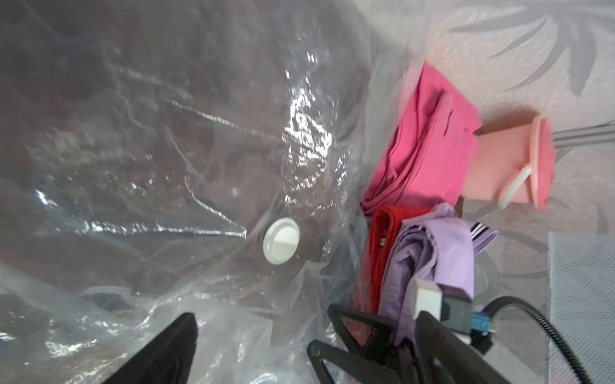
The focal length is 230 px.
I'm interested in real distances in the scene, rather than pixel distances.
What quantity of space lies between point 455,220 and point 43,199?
0.48 meters

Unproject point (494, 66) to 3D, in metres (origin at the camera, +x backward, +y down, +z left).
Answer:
(-0.507, -0.257, -0.407)

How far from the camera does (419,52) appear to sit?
511mm

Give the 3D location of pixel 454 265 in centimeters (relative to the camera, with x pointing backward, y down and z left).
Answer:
(-33.0, 9.9, -21.0)

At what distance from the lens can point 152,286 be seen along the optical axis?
0.21 metres

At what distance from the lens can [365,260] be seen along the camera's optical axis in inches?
13.42

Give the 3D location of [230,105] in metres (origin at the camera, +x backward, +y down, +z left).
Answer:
(-0.259, -0.092, 0.087)

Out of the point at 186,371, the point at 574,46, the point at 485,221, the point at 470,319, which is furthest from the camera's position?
the point at 485,221

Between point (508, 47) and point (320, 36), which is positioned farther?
point (508, 47)

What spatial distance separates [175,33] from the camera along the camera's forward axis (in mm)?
224

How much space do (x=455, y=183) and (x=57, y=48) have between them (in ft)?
1.83

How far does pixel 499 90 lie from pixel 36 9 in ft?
2.57

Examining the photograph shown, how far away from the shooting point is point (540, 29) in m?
0.42

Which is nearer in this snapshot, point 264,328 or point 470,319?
point 470,319

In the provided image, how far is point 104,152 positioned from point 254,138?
5.53 inches

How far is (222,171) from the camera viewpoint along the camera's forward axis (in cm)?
25.2

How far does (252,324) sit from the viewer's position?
0.27 m

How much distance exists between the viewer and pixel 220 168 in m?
0.25

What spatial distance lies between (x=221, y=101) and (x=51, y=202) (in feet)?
0.54

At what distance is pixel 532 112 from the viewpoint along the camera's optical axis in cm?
60.7

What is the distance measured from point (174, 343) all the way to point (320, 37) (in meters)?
0.39

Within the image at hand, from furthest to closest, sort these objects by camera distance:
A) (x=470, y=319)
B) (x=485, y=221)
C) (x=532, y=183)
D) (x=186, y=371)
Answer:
(x=485, y=221) > (x=532, y=183) > (x=470, y=319) > (x=186, y=371)

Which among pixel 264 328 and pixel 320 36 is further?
pixel 320 36
